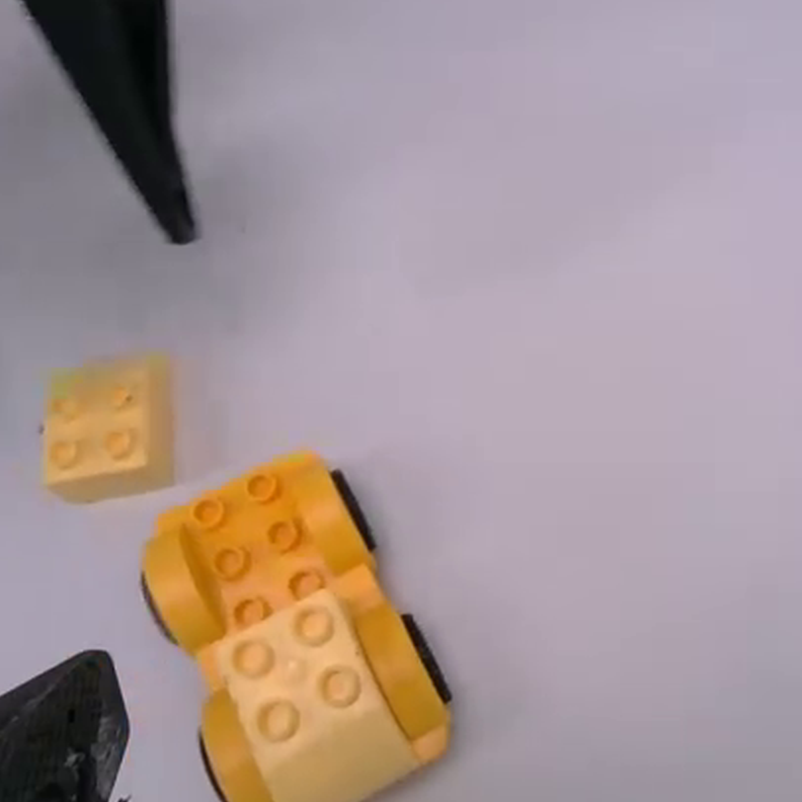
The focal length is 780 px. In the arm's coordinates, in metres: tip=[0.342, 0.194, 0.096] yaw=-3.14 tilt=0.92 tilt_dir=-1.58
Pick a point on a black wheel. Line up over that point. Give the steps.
Black wheel: at (338, 477)
Going straight down, the gripper lands at: (500, 748)
Error right in the image ≈ -0.047 m
Error up in the image ≈ 0.072 m
Image right, in the arm's axes = (cos(yaw), sin(yaw)) = (cos(-3.14), sin(-3.14)) = (-1.000, -0.002)
Image up, in the arm's axes = (-sin(yaw), cos(yaw)) = (0.002, -1.000)
Move = error right × image right + error up × image up = -0.047 × (-1.000, -0.002) + 0.072 × (0.002, -1.000) = (0.047, -0.072) m
Target = tip + move = (0.342, 0.194) + (0.047, -0.072) = (0.389, 0.122) m
Length of the move = √(0.047² + (-0.072)²) = 0.086 m
Already lined up (within 0.02 m)? 0.086 ≥ 0.02, so no
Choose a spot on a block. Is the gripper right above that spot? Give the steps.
Block: at (109, 413)
Going straight down, the gripper lands at: (500, 748)
Error right in the image ≈ -0.120 m
Error up in the image ≈ 0.094 m
Image right, in the arm's axes = (cos(yaw), sin(yaw)) = (cos(-3.14), sin(-3.14)) = (-1.000, -0.002)
Image up, in the arm's axes = (-sin(yaw), cos(yaw)) = (0.002, -1.000)
Move = error right × image right + error up × image up = -0.120 × (-1.000, -0.002) + 0.094 × (0.002, -1.000) = (0.120, -0.094) m
Target = tip + move = (0.342, 0.194) + (0.120, -0.094) = (0.462, 0.100) m
Length of the move = √(0.120² + (-0.094)²) = 0.152 m
Lined up (within 0.02 m)? 0.152 ≥ 0.02, so no
